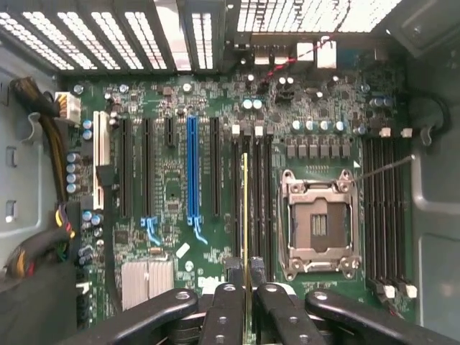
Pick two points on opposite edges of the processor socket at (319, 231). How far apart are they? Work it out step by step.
Actual size: about 8.3 cm
Edges: (318, 180), (320, 271)
Size in pixels = sqrt((320 - 318)^2 + (271 - 180)^2) = 91 px
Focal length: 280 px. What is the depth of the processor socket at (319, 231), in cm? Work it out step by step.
Depth = focal length * actual size / size in pixels = 280 * 8.3 / 91 = 25.5 cm
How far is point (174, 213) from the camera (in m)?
0.26
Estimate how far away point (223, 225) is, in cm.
26.3
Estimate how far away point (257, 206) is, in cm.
26.2
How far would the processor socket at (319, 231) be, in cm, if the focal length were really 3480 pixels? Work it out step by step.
Depth = focal length * actual size / size in pixels = 3480 * 8.3 / 91 = 317.4 cm
